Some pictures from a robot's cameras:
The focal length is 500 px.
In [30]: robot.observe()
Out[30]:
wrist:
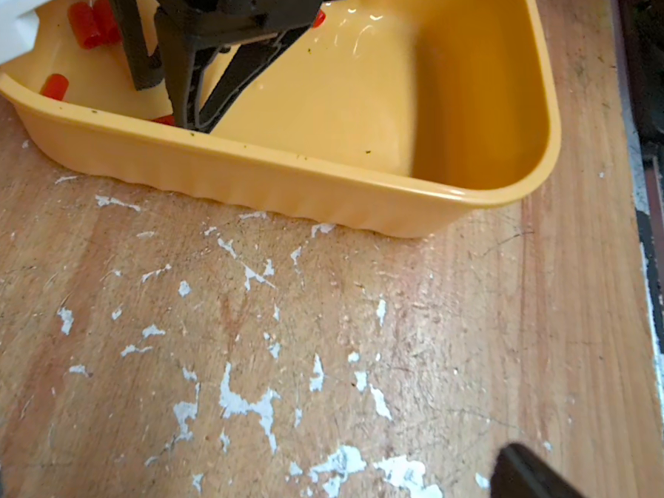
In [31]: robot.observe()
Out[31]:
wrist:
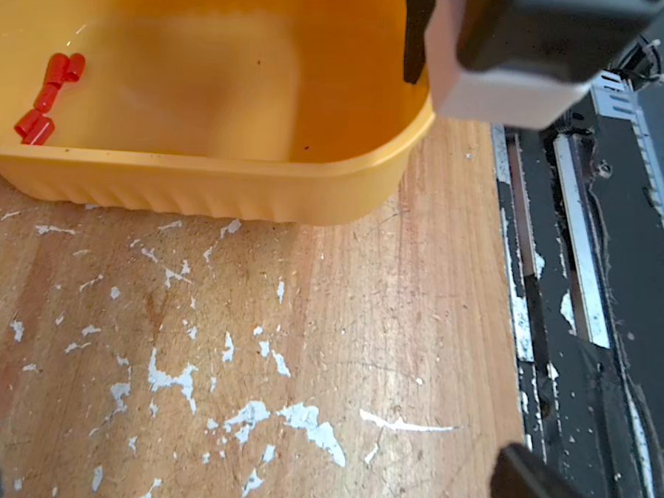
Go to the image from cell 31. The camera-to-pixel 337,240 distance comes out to 30.7 cm.
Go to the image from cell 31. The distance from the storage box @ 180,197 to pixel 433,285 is 16.0 cm.
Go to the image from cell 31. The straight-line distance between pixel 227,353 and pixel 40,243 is 11.6 cm.
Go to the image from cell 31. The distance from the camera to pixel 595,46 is 12.6 cm.
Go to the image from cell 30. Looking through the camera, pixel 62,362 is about 18.6 cm away.
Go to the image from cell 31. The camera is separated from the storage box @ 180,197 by 23.6 cm.
